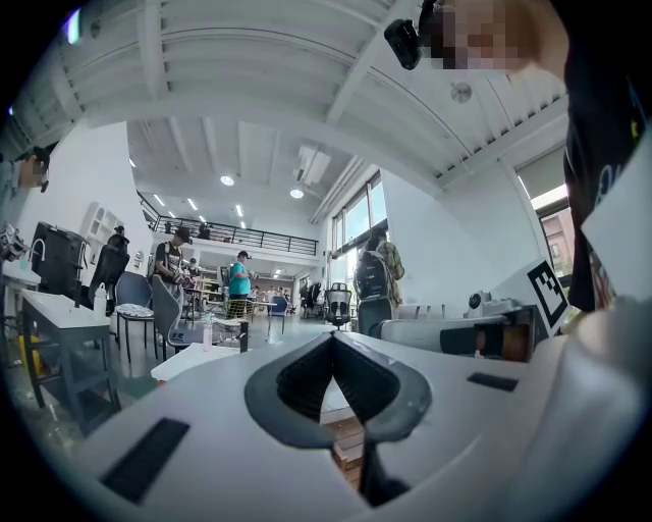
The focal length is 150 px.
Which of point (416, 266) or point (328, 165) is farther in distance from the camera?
point (328, 165)

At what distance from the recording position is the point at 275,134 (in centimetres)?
397.5

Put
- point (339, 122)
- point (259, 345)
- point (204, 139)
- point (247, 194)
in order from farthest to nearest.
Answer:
point (247, 194), point (204, 139), point (259, 345), point (339, 122)

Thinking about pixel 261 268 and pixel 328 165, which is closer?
pixel 328 165

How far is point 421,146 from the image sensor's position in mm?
1464

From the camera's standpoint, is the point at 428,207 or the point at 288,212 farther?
the point at 288,212

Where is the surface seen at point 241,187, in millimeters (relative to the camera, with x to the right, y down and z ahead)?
(-3864, -3161, 6036)

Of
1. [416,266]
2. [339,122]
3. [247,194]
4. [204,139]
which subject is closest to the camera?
[339,122]

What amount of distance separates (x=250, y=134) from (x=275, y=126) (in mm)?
4397

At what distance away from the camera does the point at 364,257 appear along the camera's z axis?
1375mm

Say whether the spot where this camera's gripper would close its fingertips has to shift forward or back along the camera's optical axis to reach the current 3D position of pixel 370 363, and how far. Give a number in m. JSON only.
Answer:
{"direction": "back", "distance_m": 0.040}

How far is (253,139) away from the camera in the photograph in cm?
408.7

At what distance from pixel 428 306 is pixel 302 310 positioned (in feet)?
17.353

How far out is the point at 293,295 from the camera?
20.607 ft

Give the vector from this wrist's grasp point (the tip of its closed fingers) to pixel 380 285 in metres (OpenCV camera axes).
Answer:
(0.427, 0.185, 1.116)

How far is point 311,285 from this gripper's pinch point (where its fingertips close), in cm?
586.2

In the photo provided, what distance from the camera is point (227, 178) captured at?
453.9cm

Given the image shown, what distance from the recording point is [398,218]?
2.752 m

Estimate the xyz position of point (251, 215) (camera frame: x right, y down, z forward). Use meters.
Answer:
(-3.410, -1.853, 6.287)

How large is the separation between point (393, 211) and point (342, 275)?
2783mm

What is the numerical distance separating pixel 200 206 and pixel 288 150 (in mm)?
4906

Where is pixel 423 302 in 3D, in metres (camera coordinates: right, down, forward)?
(1.431, 0.677, 2.048)

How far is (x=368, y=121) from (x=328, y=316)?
3060mm

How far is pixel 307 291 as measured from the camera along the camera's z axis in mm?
5742

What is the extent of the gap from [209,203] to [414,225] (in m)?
7.899

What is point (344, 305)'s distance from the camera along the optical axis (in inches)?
113.19

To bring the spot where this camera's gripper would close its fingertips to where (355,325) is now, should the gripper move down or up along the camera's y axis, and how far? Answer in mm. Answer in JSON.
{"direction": "down", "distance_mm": 1115}
